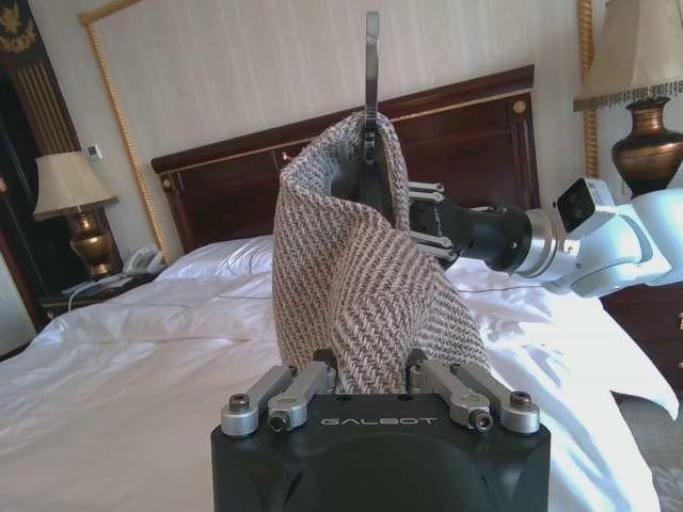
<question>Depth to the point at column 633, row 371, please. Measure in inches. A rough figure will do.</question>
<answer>The camera is 32 inches from the point at column 633, row 371.</answer>
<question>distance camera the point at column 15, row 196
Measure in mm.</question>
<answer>The depth is 3138 millimeters.</answer>
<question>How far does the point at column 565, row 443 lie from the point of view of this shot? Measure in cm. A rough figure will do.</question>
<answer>59 centimeters from the camera.</answer>
